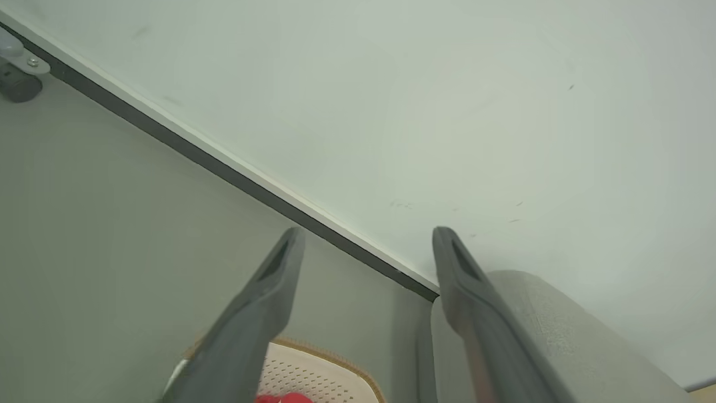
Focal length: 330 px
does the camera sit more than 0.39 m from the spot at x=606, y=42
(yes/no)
yes
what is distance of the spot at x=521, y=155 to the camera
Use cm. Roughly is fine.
That's 64 cm.
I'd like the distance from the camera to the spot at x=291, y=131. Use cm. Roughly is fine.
I'd estimate 64 cm.
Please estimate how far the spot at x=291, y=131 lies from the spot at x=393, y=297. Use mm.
486 mm or so.
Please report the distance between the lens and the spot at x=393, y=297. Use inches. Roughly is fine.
Roughly 33 in.
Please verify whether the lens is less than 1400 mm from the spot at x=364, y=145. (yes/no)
yes
